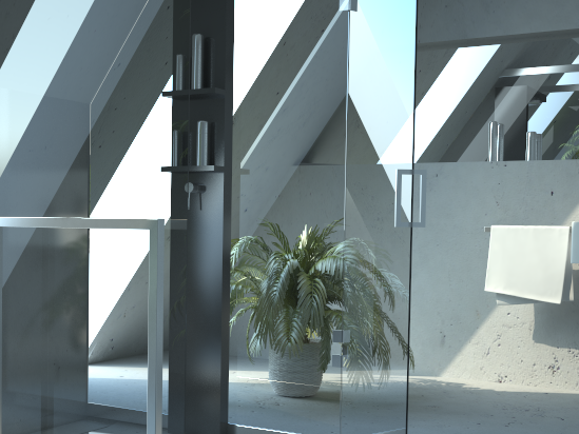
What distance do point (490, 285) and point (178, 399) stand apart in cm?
283

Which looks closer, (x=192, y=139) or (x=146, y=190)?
(x=146, y=190)

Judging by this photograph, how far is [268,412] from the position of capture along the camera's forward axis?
3.59 metres

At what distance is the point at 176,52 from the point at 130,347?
0.84m

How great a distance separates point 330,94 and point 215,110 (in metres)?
0.47

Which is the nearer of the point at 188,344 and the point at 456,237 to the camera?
the point at 188,344

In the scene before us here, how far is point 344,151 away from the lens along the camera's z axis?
136 inches

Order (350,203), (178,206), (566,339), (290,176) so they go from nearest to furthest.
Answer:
1. (178,206)
2. (350,203)
3. (290,176)
4. (566,339)

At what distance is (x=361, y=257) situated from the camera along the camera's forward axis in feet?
10.2

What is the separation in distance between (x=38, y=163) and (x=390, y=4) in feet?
3.78

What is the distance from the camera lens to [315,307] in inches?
138

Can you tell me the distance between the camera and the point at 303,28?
3.55 m

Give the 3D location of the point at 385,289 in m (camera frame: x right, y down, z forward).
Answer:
(0.28, 0.21, 2.73)

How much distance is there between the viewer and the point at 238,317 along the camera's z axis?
12.0ft

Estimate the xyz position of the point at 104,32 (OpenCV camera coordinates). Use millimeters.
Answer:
(-535, -535, 2715)

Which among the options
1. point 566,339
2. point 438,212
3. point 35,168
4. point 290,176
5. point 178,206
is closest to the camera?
point 178,206

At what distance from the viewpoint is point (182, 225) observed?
2573 millimetres

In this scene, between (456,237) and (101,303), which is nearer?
(101,303)

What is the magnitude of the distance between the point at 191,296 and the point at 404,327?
54.9 inches

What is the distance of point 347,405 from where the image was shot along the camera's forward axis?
3.31 metres

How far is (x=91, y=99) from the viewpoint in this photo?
8.98 ft

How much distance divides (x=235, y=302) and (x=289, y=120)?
740 mm

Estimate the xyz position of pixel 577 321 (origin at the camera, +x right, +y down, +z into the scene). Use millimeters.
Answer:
(1523, 559, 5022)
